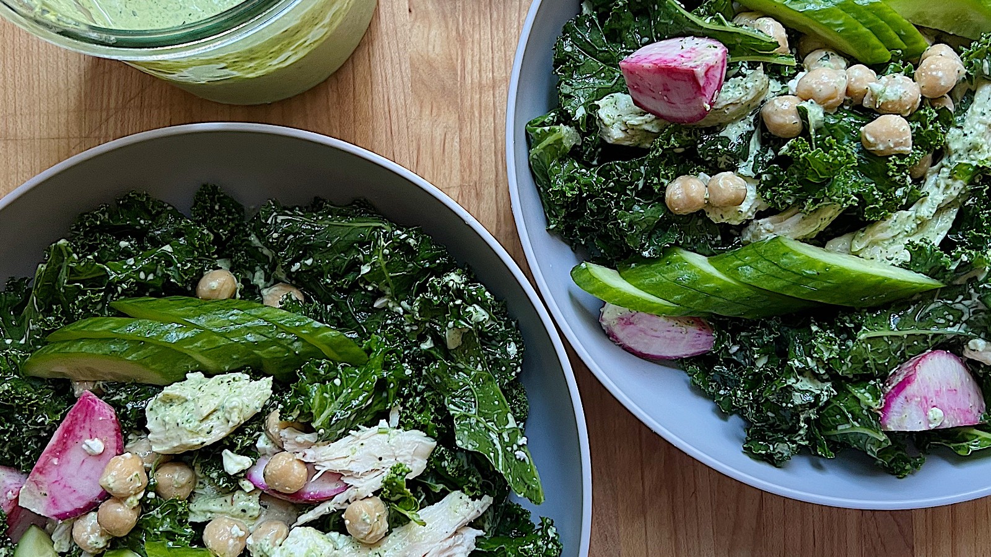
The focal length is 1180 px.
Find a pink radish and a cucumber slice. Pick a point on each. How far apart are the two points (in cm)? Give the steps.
Pink radish: at (74, 462), depth ≈ 30.6 cm
Cucumber slice: at (827, 273), depth ≈ 30.2 cm
Difference in the image plane ≈ 20.0 cm
Depth difference = 30.6 - 30.2 = 0.4 cm
Distance = sqrt(difference in the image plane^2 + depth difference^2) = sqrt(20.0^2 + 0.4^2) = 20.0 cm
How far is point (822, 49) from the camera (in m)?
0.314
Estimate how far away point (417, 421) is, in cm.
31.3
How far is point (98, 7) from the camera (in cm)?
31.0
